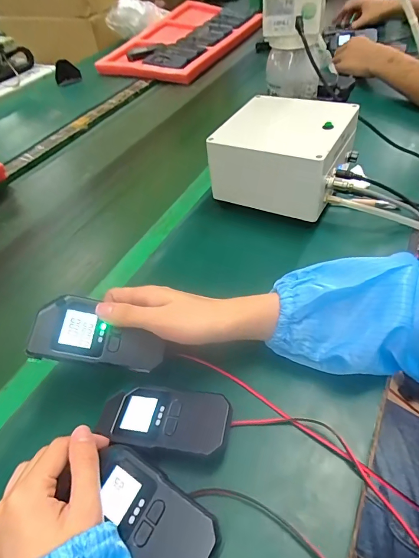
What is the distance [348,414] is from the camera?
32.9 cm

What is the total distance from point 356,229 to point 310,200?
0.08 m

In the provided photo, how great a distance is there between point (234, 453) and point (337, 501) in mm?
87

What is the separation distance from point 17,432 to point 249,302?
0.24 meters

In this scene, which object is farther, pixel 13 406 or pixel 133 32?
pixel 133 32

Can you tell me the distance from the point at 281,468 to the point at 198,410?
0.08m

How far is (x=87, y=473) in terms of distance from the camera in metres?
0.26

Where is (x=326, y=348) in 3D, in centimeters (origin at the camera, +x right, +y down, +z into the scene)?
(10.6, 6.3, 33.2)

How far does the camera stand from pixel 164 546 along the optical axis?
0.25m

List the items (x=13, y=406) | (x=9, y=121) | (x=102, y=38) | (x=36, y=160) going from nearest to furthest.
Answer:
(x=13, y=406)
(x=36, y=160)
(x=9, y=121)
(x=102, y=38)

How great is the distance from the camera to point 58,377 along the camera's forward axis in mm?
363

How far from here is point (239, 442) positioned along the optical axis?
1.049 feet

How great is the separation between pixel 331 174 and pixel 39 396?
428 mm

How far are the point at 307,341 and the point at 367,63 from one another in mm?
690

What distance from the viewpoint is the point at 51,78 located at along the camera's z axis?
101.5 centimetres

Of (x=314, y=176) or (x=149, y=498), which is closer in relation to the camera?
(x=149, y=498)

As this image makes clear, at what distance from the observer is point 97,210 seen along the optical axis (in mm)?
637

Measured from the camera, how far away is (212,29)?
3.793 ft

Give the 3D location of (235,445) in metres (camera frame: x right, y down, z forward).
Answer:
(0.022, 0.145, 0.319)

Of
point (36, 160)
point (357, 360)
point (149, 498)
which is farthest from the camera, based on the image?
point (36, 160)

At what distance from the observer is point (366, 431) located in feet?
1.03

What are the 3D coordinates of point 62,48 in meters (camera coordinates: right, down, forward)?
(-0.492, -0.770, 1.219)

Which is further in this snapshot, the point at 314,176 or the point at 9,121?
the point at 9,121
